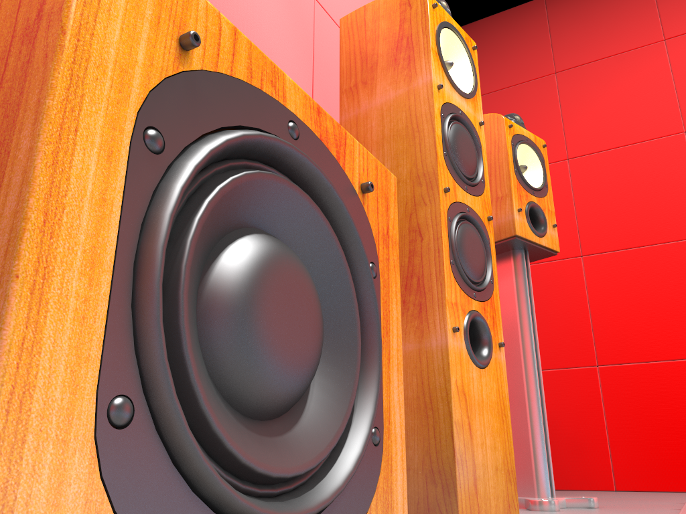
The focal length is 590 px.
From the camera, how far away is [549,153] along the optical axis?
9.63 feet

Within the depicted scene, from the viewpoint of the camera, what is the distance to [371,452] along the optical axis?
45 centimetres

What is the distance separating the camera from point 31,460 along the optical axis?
0.22 metres

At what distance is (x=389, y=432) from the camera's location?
479 mm

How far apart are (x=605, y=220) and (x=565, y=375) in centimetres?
73

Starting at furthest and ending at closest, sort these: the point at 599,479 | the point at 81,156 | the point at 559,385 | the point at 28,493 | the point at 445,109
the point at 559,385 → the point at 599,479 → the point at 445,109 → the point at 81,156 → the point at 28,493

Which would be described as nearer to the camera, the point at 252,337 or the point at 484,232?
the point at 252,337

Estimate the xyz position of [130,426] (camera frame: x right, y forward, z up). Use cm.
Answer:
(-9, 26, -7)

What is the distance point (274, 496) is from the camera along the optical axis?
354 mm

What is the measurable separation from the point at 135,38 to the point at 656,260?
8.78ft

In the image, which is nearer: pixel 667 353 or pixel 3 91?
pixel 3 91

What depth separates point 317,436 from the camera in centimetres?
39

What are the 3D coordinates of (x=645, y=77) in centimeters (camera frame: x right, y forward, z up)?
(143, 281, 85)

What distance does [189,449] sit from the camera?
0.28 m

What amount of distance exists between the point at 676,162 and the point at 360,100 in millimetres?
2013

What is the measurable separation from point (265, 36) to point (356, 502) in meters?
1.42

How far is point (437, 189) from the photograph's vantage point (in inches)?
40.7

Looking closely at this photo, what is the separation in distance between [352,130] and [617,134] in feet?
6.74

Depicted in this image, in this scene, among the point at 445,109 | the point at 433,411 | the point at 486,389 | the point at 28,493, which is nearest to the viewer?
the point at 28,493

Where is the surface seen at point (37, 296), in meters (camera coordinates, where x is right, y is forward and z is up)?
(-0.12, 0.23, -0.02)

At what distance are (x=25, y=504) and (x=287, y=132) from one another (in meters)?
0.28

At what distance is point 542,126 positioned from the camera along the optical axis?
118 inches

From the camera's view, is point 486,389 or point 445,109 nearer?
point 486,389
